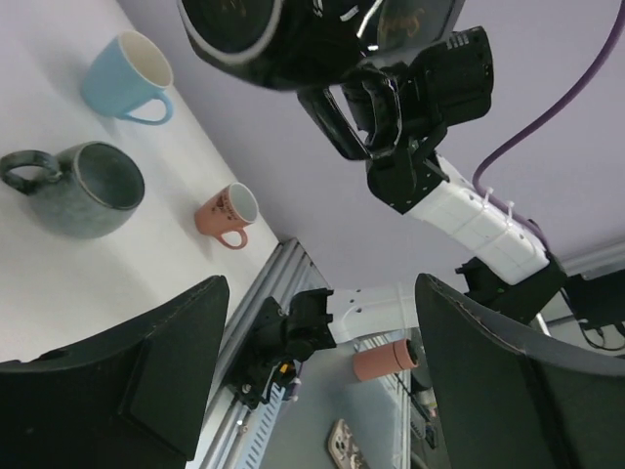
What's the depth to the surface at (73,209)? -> 37.7 cm
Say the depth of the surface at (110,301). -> 43.5 cm
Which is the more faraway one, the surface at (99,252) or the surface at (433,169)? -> The surface at (99,252)
